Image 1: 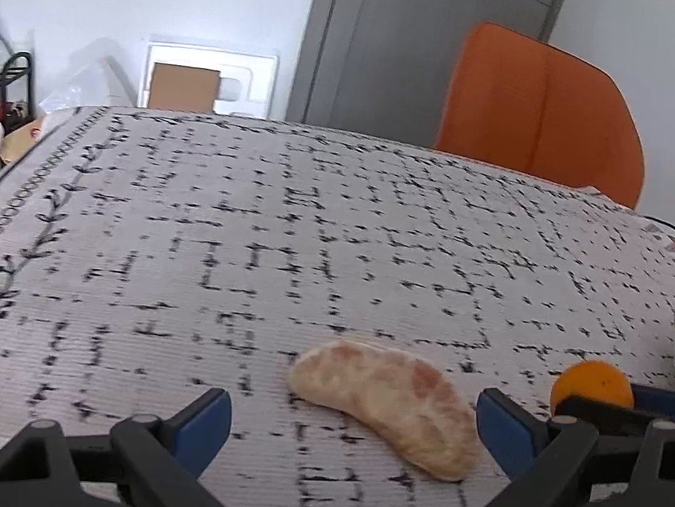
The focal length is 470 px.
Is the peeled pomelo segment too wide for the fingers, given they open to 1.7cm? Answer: Yes.
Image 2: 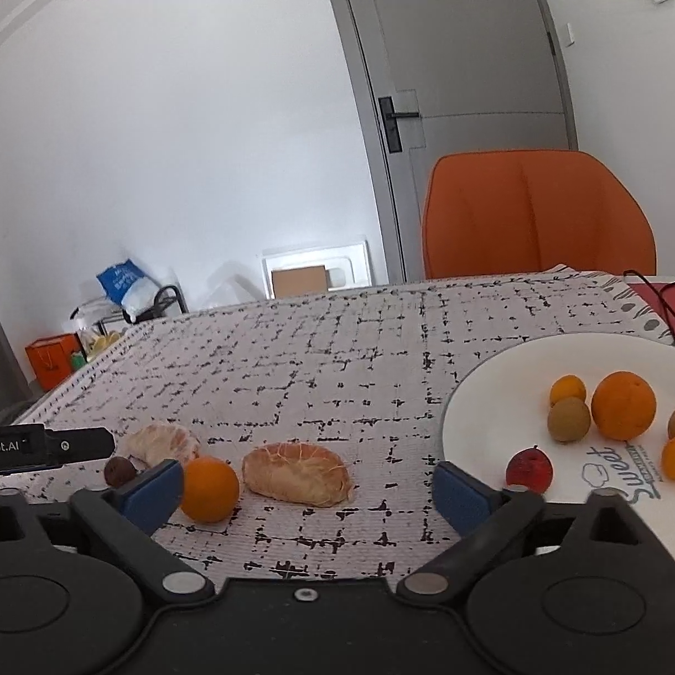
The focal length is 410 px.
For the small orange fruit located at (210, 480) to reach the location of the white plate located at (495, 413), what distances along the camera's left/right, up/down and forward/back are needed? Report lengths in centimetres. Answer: right 16.1; up 3.5; forward 0.4
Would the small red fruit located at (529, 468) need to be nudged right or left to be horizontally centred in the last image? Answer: left
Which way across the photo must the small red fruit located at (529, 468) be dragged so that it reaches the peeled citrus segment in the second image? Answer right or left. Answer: left
